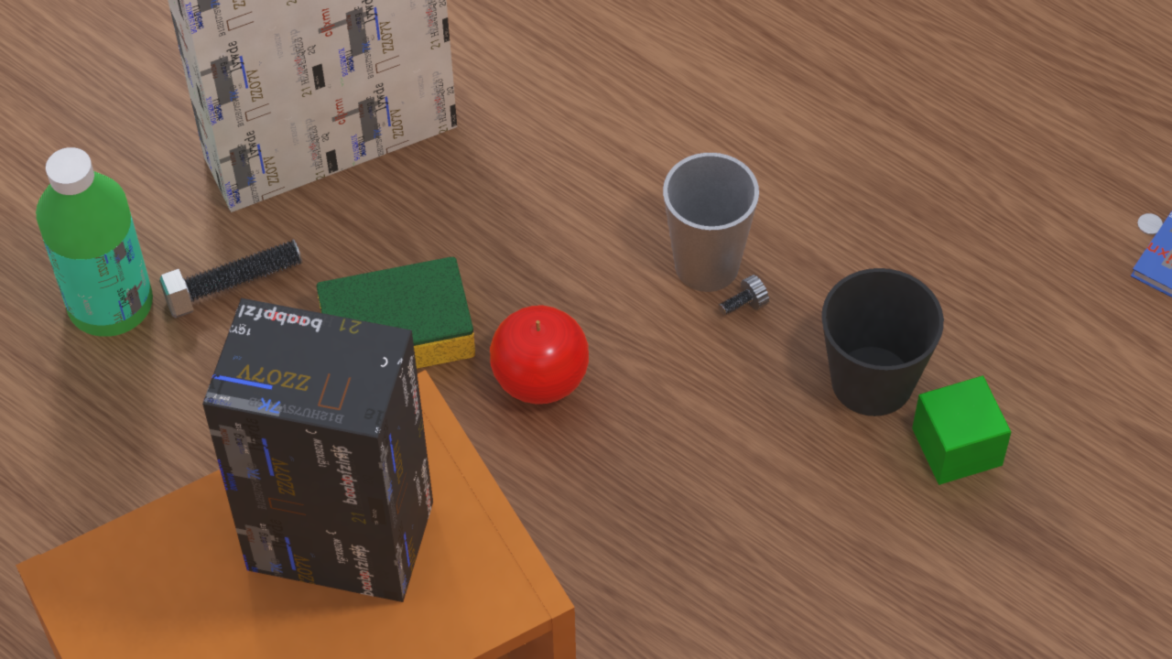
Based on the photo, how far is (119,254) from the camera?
5.668ft

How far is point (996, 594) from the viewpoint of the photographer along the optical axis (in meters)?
1.676

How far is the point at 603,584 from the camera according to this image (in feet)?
5.523

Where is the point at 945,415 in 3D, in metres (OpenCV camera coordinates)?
(0.244, 0.059, 1.697)

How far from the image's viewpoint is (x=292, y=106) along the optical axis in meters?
1.788

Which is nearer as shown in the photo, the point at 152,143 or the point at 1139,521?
the point at 1139,521

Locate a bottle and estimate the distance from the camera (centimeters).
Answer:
(92,246), 170.4 centimeters

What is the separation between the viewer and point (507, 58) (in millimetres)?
1931

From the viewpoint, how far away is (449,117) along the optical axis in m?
1.880

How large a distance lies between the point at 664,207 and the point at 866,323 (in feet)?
0.617

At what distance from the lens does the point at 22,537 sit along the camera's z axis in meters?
1.707

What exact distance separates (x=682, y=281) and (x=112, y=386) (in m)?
0.415

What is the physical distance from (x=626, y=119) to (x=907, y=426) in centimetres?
33.4

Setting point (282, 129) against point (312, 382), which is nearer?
point (312, 382)

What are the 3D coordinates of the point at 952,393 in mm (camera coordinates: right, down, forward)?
(250, 43, 1707)

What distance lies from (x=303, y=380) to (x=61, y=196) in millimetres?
549

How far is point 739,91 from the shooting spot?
6.271ft

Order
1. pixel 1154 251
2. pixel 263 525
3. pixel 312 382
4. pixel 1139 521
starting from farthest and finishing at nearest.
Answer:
pixel 1154 251
pixel 1139 521
pixel 263 525
pixel 312 382

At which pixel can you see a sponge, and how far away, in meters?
(409, 306), 1.763 meters
